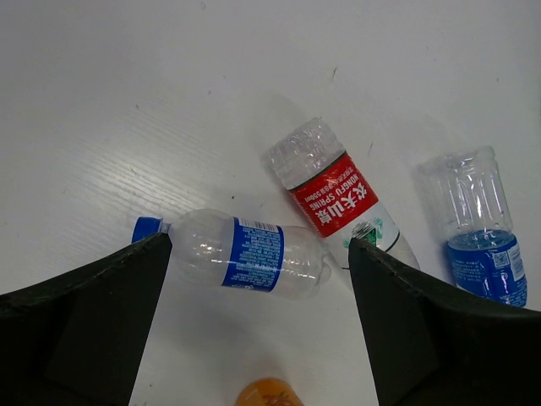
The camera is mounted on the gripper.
Do the gripper's fingertips sit more than 9.4 inches away from the red-white label @ (339, 194), measured in a straight line?
Answer: No.
Toward the orange-capped bottle @ (265, 392): must the blue-labelled bottle @ (468, 202) shift left or right in the frame?
Answer: Left.
Taking the orange-capped bottle @ (265, 392) as the starting point, is the red-white label @ (339, 194) up or down in the frame?
Answer: Up.
Direction in the image for moving the blue-labelled bottle @ (468, 202) to the orange-capped bottle @ (265, 392)? Answer up or down.
Answer: Down.
